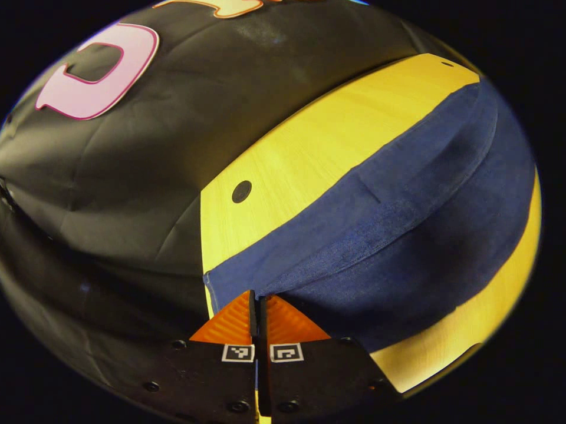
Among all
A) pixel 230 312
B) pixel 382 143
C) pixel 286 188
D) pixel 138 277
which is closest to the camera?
pixel 230 312

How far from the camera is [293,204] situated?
0.297 metres

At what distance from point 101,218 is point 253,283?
0.511 meters

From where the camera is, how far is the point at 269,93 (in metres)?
0.342

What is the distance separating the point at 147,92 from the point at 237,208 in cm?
34.1

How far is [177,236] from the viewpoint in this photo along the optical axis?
0.570m

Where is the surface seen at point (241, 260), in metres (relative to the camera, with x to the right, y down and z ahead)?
(-0.065, 0.088, 0.285)

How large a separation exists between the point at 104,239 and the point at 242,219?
0.516 m

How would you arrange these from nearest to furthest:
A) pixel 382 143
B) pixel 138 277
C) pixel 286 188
pixel 382 143, pixel 286 188, pixel 138 277

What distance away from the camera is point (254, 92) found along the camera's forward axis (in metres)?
0.326

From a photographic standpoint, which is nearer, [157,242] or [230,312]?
[230,312]

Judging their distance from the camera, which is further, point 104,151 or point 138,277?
point 138,277

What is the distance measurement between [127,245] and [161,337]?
1.205 ft

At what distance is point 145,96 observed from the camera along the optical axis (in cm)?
22.2

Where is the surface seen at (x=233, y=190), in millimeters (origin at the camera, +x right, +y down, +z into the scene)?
(-114, -57, 422)

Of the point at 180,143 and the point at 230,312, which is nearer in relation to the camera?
the point at 230,312

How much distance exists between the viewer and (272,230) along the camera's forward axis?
0.294m

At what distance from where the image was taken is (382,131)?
0.844 feet

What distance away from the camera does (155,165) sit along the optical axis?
366mm

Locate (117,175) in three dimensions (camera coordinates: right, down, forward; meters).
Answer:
(-0.400, -0.106, 0.323)

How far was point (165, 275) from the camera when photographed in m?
0.592

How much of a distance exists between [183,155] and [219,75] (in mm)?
231

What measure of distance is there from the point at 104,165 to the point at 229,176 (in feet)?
1.086
